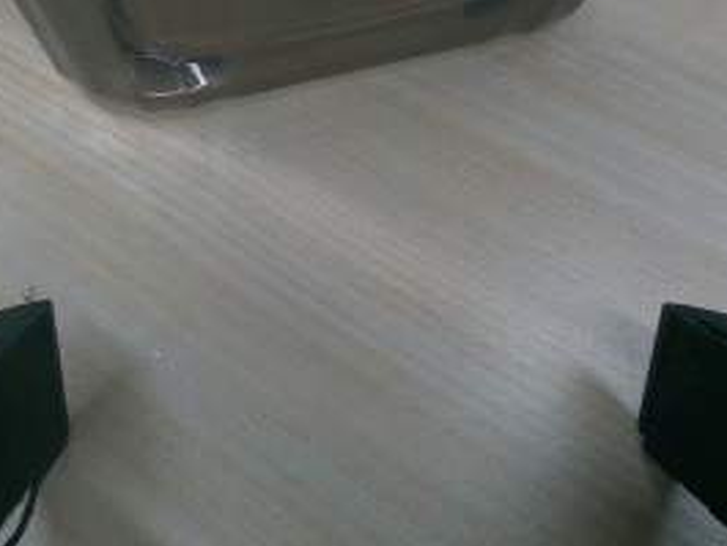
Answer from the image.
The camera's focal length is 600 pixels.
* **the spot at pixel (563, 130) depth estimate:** 130 millimeters.
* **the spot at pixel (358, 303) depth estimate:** 107 millimeters.
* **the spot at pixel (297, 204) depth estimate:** 115 millimeters.
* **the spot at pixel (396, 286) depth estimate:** 109 millimeters.
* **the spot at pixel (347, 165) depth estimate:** 121 millimeters.
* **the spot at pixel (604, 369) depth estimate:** 106 millimeters.
